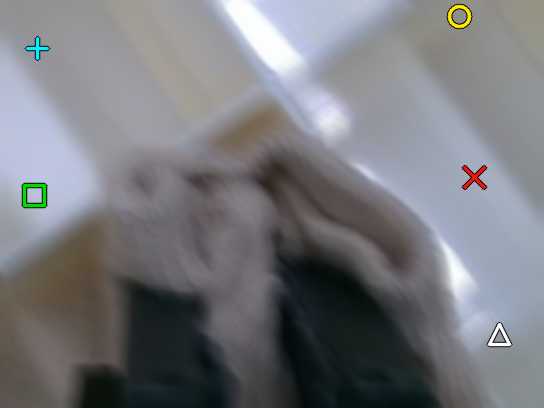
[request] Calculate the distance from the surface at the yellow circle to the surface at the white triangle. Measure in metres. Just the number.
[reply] 0.057
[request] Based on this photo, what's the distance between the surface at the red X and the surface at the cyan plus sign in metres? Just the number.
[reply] 0.084
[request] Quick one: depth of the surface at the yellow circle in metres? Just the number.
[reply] 0.144
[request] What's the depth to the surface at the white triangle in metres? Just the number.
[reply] 0.147
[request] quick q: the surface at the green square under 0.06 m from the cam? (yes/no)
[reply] no
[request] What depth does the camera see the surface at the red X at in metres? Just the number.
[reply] 0.152
